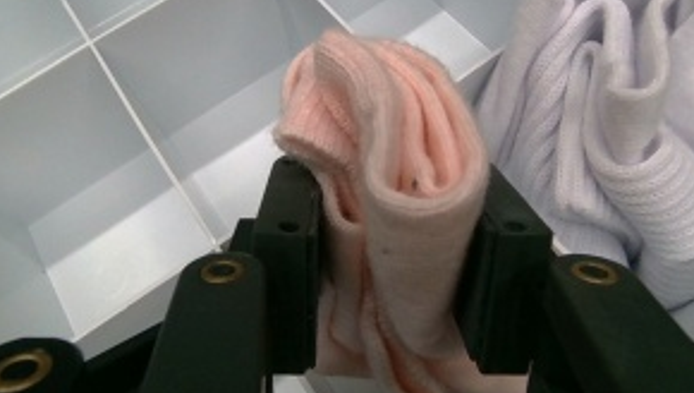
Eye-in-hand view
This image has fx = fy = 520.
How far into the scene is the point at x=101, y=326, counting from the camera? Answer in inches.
The point at x=101, y=326 sits about 4.6in away.
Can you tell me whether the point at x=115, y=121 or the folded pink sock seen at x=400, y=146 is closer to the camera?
Going with the folded pink sock seen at x=400, y=146.
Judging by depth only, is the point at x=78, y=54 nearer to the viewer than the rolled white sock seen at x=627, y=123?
no
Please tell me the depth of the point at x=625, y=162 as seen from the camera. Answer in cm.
The depth is 10.7cm.
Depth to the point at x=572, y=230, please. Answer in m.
Approximately 0.120m.
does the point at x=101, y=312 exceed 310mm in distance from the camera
no
